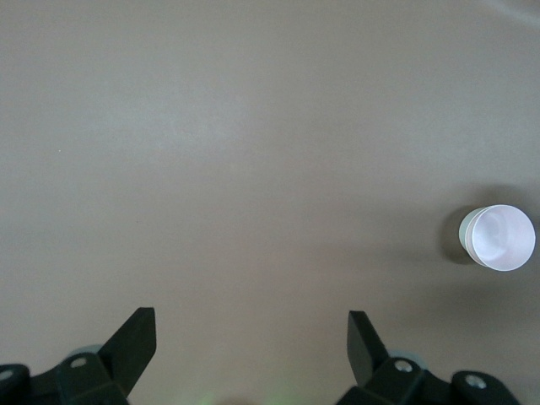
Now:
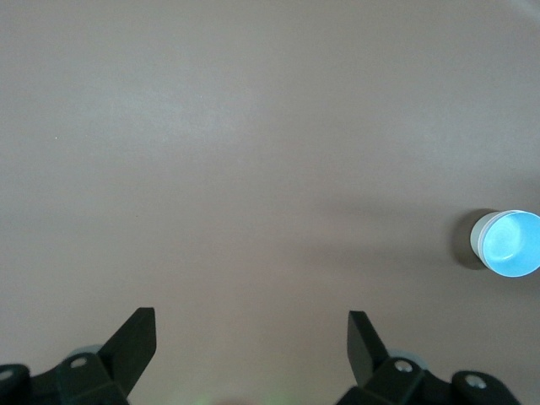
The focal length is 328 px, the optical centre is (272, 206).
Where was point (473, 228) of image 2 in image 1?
[461, 223]
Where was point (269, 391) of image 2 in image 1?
[268, 389]
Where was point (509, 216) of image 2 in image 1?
[493, 211]
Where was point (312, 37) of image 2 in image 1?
[297, 45]
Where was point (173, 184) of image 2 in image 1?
[169, 190]
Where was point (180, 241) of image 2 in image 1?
[177, 244]
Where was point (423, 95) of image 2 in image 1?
[407, 96]
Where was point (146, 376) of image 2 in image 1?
[149, 376]
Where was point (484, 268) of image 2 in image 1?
[474, 263]
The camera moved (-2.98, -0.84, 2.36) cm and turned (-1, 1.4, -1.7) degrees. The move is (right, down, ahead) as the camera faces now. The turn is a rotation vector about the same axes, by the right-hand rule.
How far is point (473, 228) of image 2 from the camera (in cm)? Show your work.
In image 1: (461, 223)
Lens distortion: small
Without the rotation = (461, 223) rotated by (1, -1.4, 1.7) degrees = (450, 222)
Disparity in x = 450 − 473 = -23 px
Pixels from centre = 450 − 272 = 178 px
Depth = (focal length × move right − pixels from centre × move ahead) ÷ disparity = (328 × (-2.98) − 178 × 2.36) ÷ (-23) = (-977.44 − 420.08) ÷ (-23) = -1397.52 ÷ (-23) = 60.8 cm
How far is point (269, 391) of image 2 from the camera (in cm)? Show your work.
In image 1: (268, 389)
Lens distortion: small
Without the rotation = (268, 389) rotated by (1, -1.4, 1.7) degrees = (255, 381)
Disparity in x = 255 − 269 = -14 px
Pixels from centre = 255 − 272 = -17 px
Depth = (focal length × move right − pixels from centre × move ahead) ÷ disparity = (328 × (-2.98) − (-17) × 2.36) ÷ (-14) = (-977.44 − (-40.12)) ÷ (-14) = -937.32 ÷ (-14) = 67.0 cm
